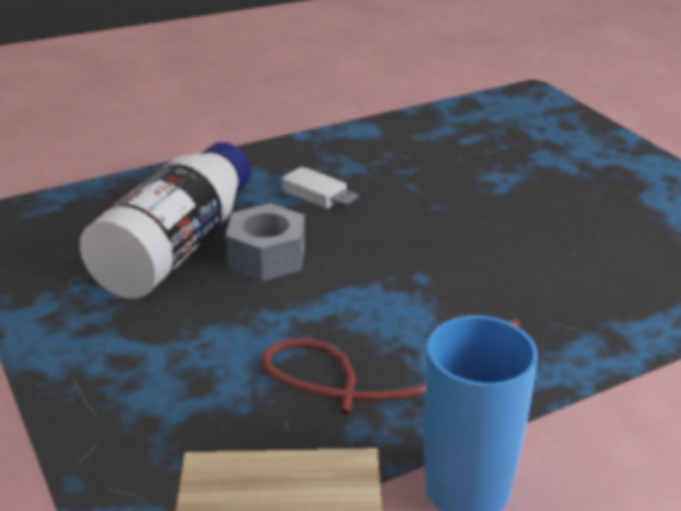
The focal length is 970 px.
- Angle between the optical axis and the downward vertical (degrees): 56
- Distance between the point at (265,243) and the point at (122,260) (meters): 0.07
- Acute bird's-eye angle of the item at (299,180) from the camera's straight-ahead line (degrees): 52
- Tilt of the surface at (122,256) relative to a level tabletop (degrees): 90
